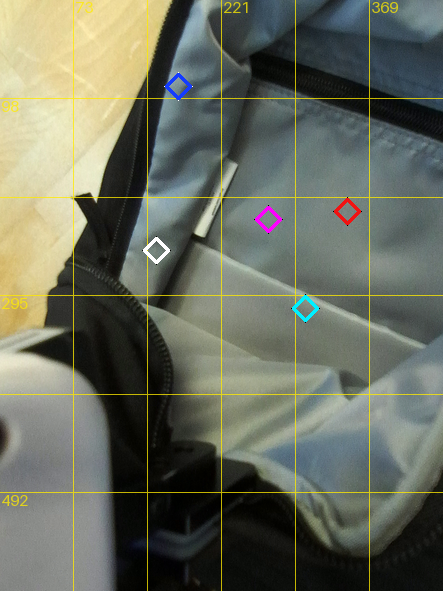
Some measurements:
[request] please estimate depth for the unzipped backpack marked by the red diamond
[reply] The camera is 0.274m from the unzipped backpack marked by the red diamond.
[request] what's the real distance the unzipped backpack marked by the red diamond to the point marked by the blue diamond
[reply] 0.110m
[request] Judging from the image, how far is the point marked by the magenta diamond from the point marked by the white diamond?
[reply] Roughly 0.068m.
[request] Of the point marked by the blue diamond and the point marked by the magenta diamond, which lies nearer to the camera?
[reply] The point marked by the blue diamond is nearer.
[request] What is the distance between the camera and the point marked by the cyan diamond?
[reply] Depth: 0.296m.
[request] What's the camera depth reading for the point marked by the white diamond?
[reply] About 0.295m.
